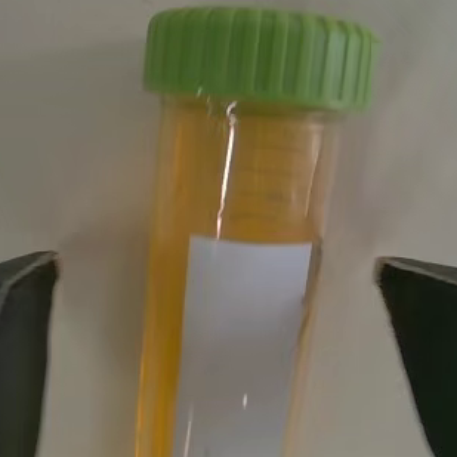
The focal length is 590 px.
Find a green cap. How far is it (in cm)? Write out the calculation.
Pixel: (292, 59)
Edge pixels: (147, 45), (371, 67)
Size in the image = sqrt((371 - 147)^2 + (67 - 45)^2) = 225 px
Real size ≈ 3.4 cm
Depth = focal length * real size / size in the image = 590 * 3.4 / 225 = 8.9 cm
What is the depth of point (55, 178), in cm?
11.4
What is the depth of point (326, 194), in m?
0.096
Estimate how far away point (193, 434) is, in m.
0.097
